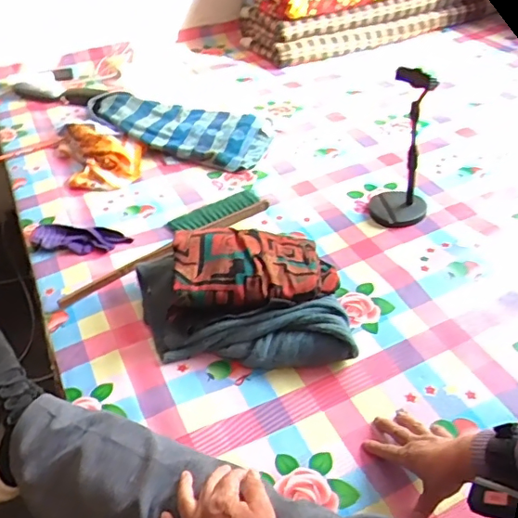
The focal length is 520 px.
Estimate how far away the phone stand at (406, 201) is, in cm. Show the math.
Edge pixels: (426, 72), (392, 228)
True size ≈ 31.4 cm
Size in the image = √((426 - 392)² + (228 - 72)²) = 160 px
Distance from the camera = focal length × true size / size in the image = 520 × 31.4 / 160 = 102.0 cm
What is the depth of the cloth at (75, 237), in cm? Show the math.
Edge pixels: (30, 235), (131, 243)
True size ≈ 21.1 cm
Size in the image = √((131 - 30)² + (243 - 235)²) = 101 px
Distance from the camera = focal length × true size / size in the image = 520 × 21.1 / 101 = 108.6 cm
